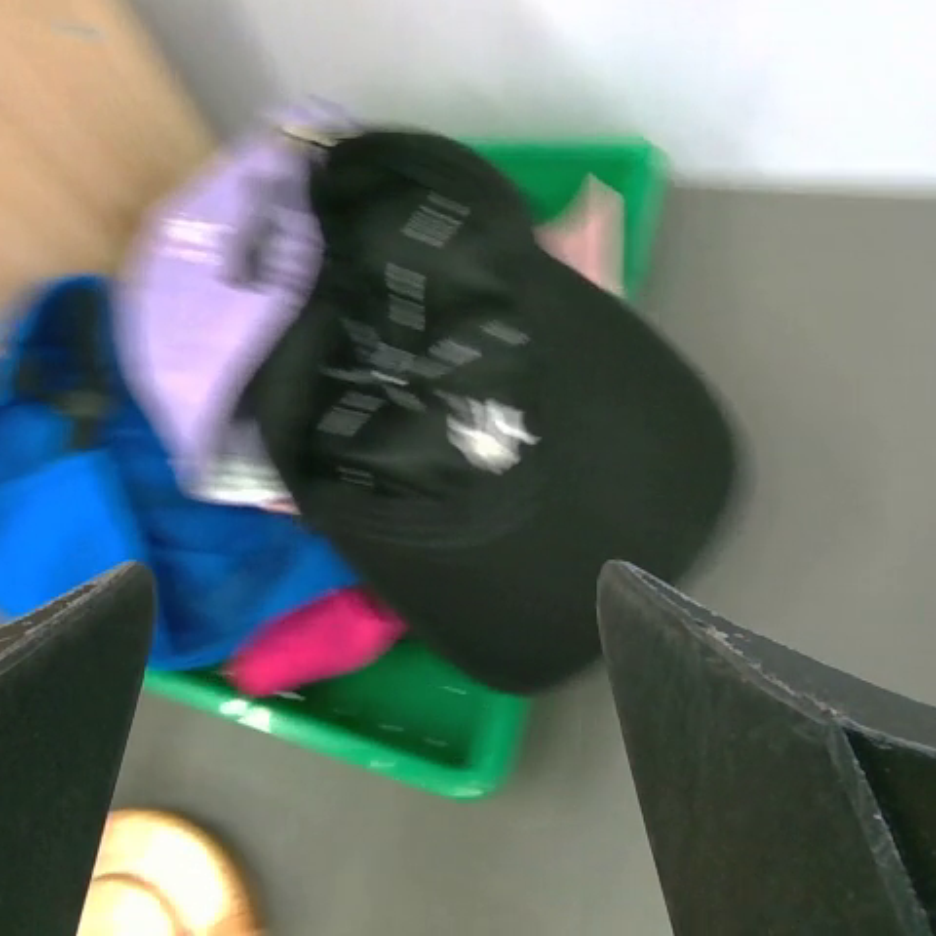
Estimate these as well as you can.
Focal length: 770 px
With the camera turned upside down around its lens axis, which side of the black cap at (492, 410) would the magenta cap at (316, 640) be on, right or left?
right
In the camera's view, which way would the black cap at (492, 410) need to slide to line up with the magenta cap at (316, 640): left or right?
left
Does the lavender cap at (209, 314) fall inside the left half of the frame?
yes
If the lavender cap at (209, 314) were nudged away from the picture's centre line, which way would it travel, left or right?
left
